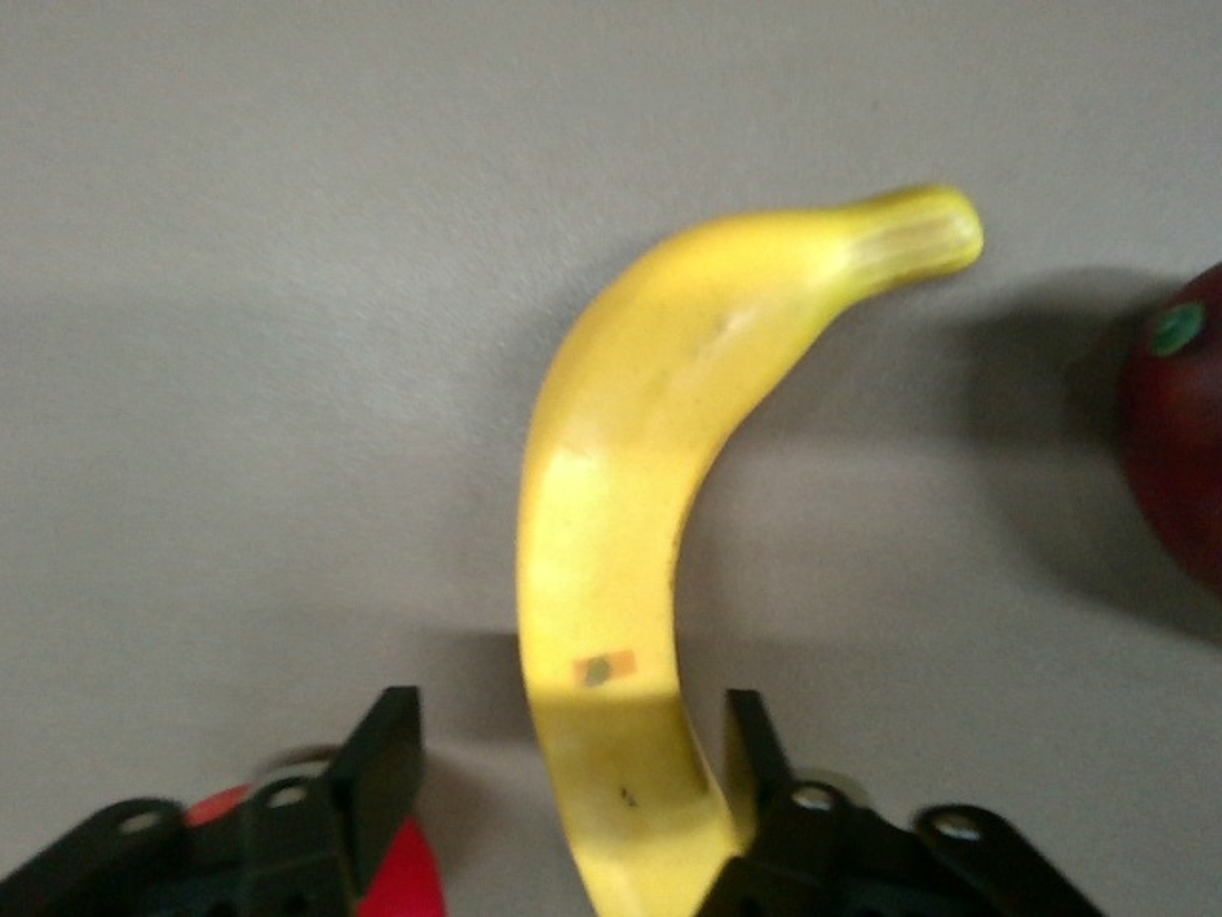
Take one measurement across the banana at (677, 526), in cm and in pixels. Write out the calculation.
Actual span: about 12.7 cm
Endpoints: (561, 819), (803, 212)
Apparent span = sqrt((803 - 561)^2 + (819 - 212)^2) = 653 px
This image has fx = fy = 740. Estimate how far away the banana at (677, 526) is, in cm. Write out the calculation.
Distance = focal length * actual span / apparent span = 740 * 12.7 / 653 = 14.4 cm
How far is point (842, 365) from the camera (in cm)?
16.3
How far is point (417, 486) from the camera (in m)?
0.180
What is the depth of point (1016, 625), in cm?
16.6
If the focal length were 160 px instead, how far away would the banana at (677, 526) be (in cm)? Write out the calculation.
Distance = focal length * actual span / apparent span = 160 * 12.7 / 653 = 3.1 cm
